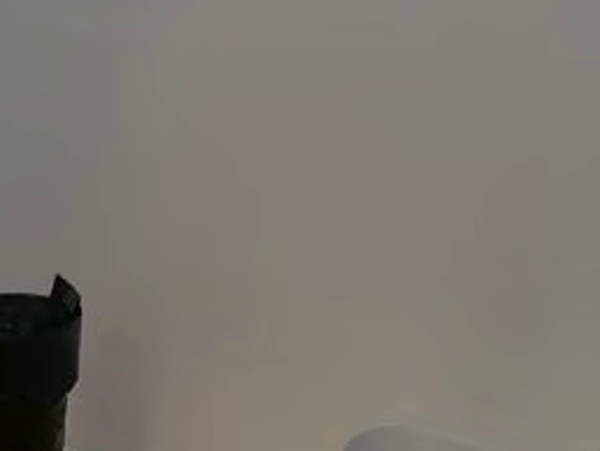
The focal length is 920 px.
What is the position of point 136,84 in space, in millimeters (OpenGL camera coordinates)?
(-80, 69, -458)

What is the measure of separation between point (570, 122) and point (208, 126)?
6.85 inches

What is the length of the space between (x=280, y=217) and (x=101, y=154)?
3.88 inches

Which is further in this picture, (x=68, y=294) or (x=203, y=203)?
(x=203, y=203)

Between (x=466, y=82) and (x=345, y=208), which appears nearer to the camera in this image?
(x=466, y=82)

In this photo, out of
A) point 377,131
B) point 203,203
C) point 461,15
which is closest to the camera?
point 461,15

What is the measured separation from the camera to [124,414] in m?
0.537

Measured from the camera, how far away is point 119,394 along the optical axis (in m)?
0.533

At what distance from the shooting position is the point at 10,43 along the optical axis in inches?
18.58

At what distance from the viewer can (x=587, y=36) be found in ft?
1.245

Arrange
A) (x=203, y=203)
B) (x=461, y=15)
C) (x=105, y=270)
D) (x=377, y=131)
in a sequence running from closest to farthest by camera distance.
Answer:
(x=461, y=15), (x=377, y=131), (x=203, y=203), (x=105, y=270)

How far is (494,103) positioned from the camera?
404mm

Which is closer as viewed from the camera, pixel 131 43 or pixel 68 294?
pixel 68 294

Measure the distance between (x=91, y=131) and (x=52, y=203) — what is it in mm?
50

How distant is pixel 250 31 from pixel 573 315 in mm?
203

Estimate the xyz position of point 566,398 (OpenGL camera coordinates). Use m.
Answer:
(0.132, -0.086, -0.446)

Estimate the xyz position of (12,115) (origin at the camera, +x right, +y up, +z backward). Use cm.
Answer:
(-14.7, 5.7, -48.7)

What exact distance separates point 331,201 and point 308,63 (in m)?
0.068

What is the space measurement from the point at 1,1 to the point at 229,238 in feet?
0.531

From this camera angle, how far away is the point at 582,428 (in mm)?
449

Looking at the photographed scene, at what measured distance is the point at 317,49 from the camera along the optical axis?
1.384ft

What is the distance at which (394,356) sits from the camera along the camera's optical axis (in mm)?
468

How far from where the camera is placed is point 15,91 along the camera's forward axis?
481 mm
